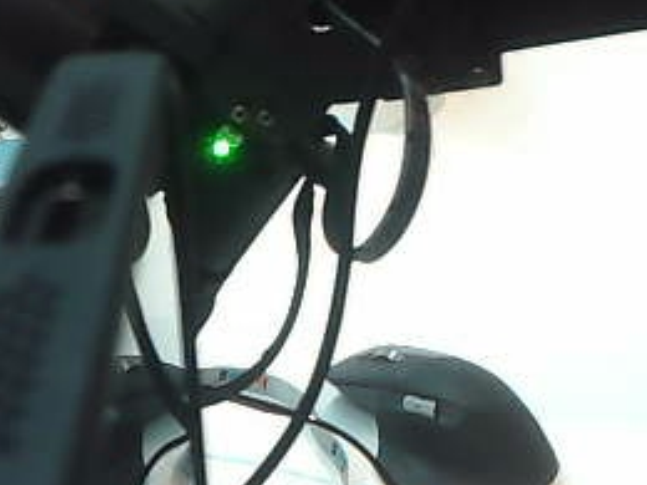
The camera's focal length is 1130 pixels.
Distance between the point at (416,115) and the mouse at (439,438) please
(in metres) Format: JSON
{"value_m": 0.285}

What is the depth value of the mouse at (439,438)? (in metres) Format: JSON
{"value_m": 0.551}

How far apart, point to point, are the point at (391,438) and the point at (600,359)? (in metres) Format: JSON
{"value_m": 0.163}

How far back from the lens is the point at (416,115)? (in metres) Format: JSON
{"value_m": 0.298}

